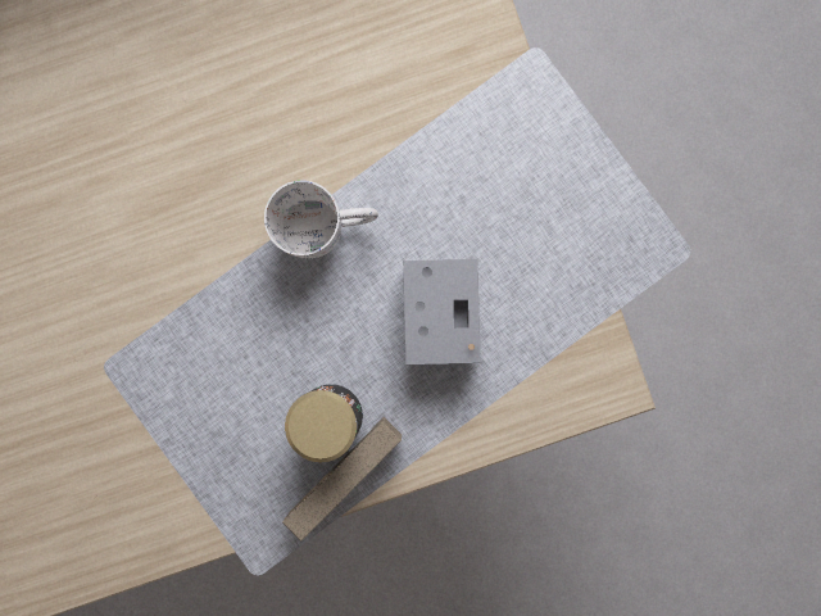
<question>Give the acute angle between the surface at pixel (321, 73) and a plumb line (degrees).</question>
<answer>Roughly 90 degrees.</answer>
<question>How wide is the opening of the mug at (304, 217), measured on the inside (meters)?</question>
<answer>Roughly 0.068 m.</answer>
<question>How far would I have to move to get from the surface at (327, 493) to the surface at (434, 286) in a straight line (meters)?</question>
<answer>Roughly 0.227 m.</answer>
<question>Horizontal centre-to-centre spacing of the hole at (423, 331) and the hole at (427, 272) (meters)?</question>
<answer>Roughly 0.058 m.</answer>
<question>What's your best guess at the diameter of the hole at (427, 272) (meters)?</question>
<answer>Roughly 0.010 m.</answer>
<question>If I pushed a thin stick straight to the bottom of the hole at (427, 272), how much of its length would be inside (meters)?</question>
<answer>Roughly 0.005 m.</answer>
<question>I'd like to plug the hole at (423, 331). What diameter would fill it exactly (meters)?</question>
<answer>Roughly 0.010 m.</answer>
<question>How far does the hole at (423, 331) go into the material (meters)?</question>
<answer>Roughly 0.005 m.</answer>
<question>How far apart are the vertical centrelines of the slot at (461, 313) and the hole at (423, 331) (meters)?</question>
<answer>Roughly 0.041 m.</answer>
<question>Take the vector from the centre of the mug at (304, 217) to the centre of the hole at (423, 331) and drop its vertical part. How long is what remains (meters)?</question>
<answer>Roughly 0.159 m.</answer>
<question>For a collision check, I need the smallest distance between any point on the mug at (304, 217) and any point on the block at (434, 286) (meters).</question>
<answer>Roughly 0.051 m.</answer>
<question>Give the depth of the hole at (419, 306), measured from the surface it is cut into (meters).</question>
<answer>Roughly 0.003 m.</answer>
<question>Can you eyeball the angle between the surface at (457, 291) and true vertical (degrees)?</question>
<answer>Roughly 90 degrees.</answer>
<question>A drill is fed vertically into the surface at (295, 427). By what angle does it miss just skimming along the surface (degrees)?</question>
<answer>Roughly 88 degrees.</answer>
